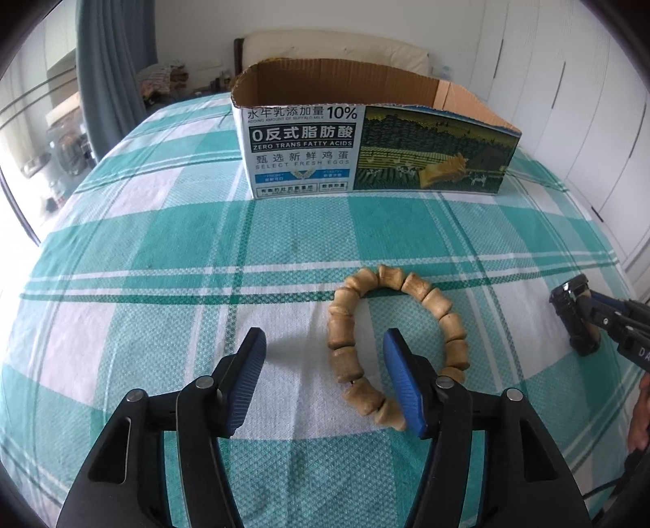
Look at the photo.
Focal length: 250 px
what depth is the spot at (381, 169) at It's roughly 0.192 m from the lens.
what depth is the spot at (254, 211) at It's roughly 0.187 m from the lens.
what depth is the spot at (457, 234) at It's roughly 0.185 m from the lens.
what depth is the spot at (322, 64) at It's roughly 0.253 m from the lens.
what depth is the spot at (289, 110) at It's roughly 0.142 m from the lens.
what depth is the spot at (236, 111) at It's roughly 0.139 m from the lens.
